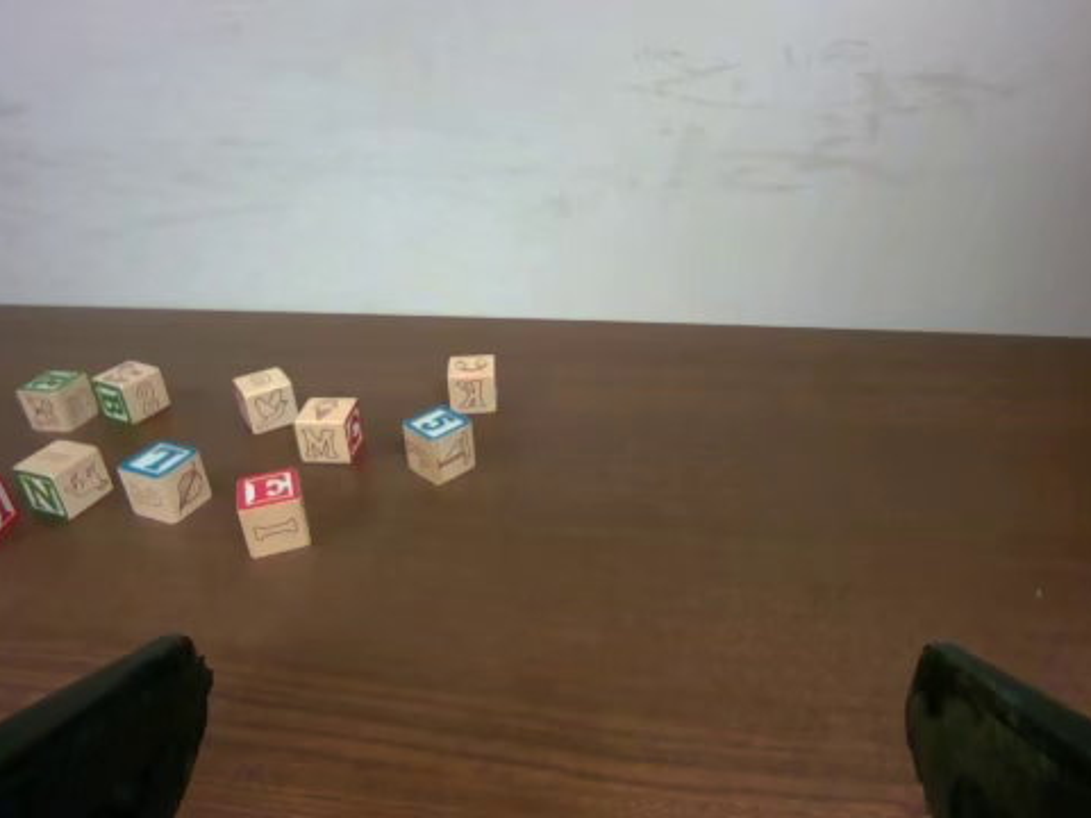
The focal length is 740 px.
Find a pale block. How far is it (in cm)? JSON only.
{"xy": [62, 473], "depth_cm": 39.2}
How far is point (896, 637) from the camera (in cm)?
31.9
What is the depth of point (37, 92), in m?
0.59
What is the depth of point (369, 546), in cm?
37.8
